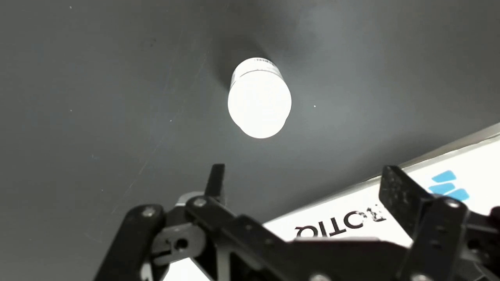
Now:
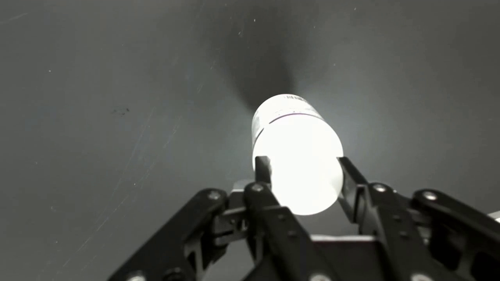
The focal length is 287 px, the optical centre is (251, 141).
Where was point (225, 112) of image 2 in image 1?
[254, 29]
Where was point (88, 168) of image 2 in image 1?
[122, 108]
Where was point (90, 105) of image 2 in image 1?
[117, 39]
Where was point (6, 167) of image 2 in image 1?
[42, 118]
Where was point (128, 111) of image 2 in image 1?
[156, 41]
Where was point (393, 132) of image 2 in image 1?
[431, 30]
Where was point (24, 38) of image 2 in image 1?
out of view
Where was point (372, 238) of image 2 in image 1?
on the gripper
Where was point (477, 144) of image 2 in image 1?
out of view
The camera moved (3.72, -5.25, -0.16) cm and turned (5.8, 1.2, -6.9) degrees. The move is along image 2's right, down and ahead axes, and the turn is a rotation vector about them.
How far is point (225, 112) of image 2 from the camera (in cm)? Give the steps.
In image 1: (254, 29)
Lens distortion: small
Corrected for the turn = (254, 29) rotated by (-5.8, -1.2, 6.9) degrees = (259, 62)
Parallax in y = 62 - 112 = -50 px
Pixels from centre = 62 - 141 = -79 px
Depth = (focal length * move down - pixels from centre * move ahead) / parallax = (287 * (-5.25) - (-79) * (-0.16)) / (-50) = (-1506.75 - 12.64) / (-50) = -1519.39 / (-50) = 30.4 cm
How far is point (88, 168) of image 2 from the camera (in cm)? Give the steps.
In image 1: (122, 108)
Lens distortion: small
Corrected for the turn = (122, 108) rotated by (-5.8, -1.2, 6.9) degrees = (119, 121)
Parallax in y = 121 - 168 = -47 px
Pixels from centre = 121 - 141 = -20 px
Depth = (focal length * move down - pixels from centre * move ahead) / parallax = (287 * (-5.25) - (-20) * (-0.16)) / (-47) = (-1506.75 - 3.2) / (-47) = -1509.95 / (-47) = 32.1 cm
